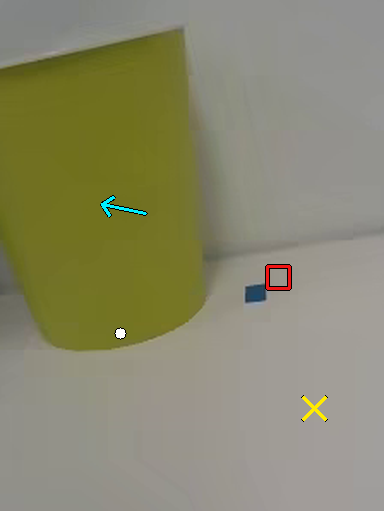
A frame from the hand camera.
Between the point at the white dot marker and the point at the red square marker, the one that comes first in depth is the point at the white dot marker.
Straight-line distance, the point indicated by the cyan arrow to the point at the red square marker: 21 centimetres.
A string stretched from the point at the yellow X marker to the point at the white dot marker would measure 19 centimetres.
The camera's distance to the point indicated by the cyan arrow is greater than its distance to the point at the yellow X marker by 8 centimetres.
